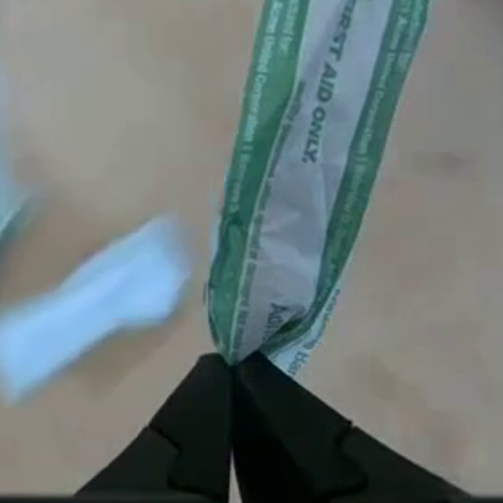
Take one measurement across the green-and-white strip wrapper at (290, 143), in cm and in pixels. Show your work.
Real size ≈ 2.7 cm
Endpoints: (238, 132), (379, 164)
Apparent size = √((379 − 238)² + (164 − 132)²) = 145 px
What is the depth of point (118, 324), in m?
0.212
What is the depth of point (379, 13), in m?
0.099
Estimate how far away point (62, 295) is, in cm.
21.5
